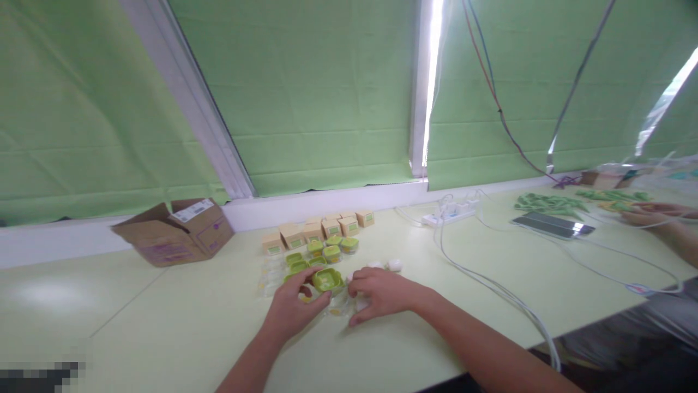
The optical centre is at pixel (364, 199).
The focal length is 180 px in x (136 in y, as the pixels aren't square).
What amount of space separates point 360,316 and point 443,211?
49.4 centimetres

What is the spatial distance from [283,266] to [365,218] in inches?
12.46

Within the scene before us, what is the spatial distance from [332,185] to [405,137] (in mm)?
443

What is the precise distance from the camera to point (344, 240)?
521mm

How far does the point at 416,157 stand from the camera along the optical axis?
0.82 meters

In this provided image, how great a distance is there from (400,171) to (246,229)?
0.73m

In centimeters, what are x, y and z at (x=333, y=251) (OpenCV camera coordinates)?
(-8.2, 18.4, 47.3)

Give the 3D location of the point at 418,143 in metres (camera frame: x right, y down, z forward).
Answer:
(0.244, -0.325, 0.790)

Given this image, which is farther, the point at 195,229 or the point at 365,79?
the point at 365,79

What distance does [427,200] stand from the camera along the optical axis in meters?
0.82

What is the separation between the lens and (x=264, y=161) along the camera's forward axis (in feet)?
2.44

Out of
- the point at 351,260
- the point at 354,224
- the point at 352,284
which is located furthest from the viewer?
the point at 354,224

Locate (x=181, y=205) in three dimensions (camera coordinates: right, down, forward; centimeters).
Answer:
(-62.6, 3.0, 60.9)

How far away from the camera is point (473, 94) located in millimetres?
675

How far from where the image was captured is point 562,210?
680mm

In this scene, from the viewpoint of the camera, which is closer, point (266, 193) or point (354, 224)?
point (354, 224)

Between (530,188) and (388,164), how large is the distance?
0.76 metres

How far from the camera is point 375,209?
0.77 meters

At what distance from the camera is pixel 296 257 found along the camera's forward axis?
1.630 ft

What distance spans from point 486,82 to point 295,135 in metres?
0.78

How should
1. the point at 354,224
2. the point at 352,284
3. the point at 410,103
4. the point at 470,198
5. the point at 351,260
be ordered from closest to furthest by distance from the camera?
the point at 352,284, the point at 351,260, the point at 354,224, the point at 470,198, the point at 410,103

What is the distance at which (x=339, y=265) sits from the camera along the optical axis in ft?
1.53

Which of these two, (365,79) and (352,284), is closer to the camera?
(352,284)
